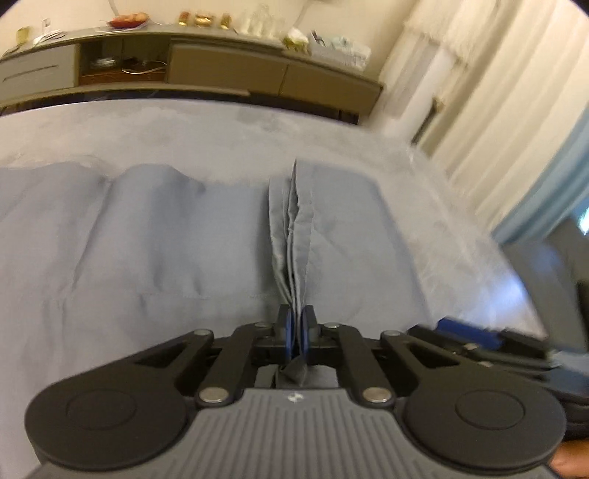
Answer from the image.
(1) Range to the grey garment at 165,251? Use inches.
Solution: 7.0 inches.
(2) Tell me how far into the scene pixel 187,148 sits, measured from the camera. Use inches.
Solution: Roughly 11.4 inches from the viewpoint.
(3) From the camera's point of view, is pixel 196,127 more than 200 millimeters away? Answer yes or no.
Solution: yes
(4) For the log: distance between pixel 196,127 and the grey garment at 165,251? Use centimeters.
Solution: Looks like 22.2 centimeters.
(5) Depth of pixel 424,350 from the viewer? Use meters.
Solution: It's roughly 0.082 meters from the lens.
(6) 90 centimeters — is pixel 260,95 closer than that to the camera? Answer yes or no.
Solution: no
